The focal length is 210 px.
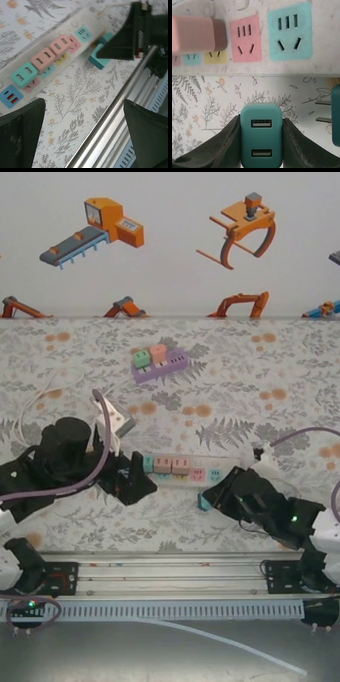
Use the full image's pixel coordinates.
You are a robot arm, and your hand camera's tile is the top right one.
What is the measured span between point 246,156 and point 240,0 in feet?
0.38

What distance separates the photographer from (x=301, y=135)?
0.10 m

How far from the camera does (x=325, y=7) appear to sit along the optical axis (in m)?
0.12

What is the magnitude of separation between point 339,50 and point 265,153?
7.4 centimetres

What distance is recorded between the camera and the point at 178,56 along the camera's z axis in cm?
24.6

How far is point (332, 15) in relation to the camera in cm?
11.7

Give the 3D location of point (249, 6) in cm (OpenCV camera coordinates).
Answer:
(-0.5, -5.7, 15.9)

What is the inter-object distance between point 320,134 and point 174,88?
0.25m

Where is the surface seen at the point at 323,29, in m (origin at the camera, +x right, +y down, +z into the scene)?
(0.039, -0.032, 0.121)

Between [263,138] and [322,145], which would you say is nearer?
[263,138]

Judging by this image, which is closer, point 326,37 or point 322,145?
point 326,37

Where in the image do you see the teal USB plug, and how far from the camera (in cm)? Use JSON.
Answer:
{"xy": [261, 136], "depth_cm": 12.5}

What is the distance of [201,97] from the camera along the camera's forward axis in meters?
0.28

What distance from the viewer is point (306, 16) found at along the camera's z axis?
0.421 ft

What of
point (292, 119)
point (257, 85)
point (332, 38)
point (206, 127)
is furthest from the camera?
point (206, 127)

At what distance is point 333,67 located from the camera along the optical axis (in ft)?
0.40

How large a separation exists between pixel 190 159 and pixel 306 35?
0.10m

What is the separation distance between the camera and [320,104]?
0.536ft
